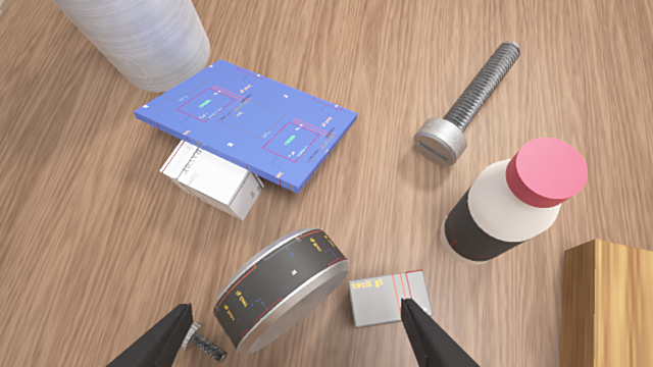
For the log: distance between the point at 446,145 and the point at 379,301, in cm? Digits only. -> 12.7
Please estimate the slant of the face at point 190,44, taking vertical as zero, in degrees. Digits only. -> 2
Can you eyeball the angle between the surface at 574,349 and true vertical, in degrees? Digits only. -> 0
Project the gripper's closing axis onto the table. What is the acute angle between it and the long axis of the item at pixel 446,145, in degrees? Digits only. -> 50
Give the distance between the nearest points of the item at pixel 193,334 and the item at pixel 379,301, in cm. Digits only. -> 8.9
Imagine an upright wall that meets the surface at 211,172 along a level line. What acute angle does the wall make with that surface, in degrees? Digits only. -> 90
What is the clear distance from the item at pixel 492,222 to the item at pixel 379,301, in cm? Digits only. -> 3.7
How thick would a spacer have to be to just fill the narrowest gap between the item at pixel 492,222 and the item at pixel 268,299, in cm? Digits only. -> 7.3
